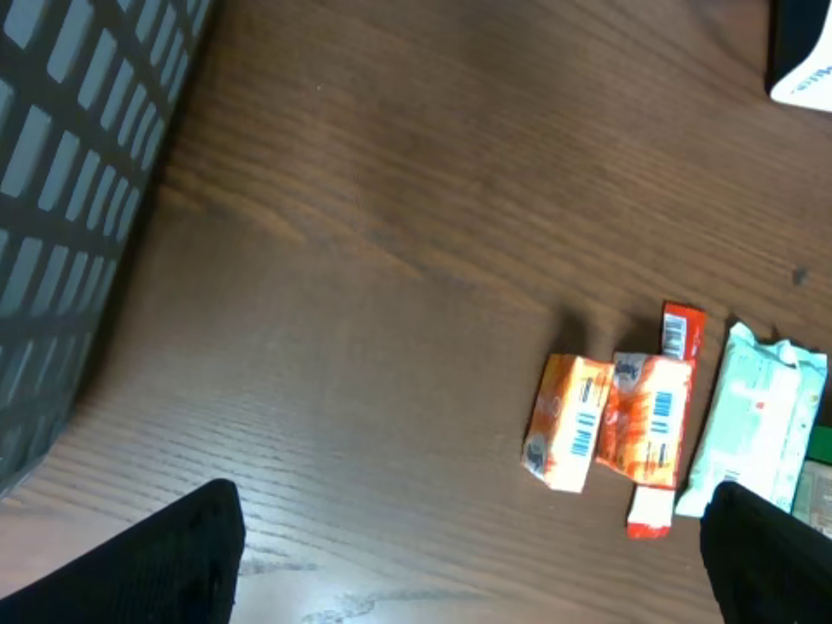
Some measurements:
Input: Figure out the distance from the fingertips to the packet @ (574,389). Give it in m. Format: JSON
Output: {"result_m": 0.227}
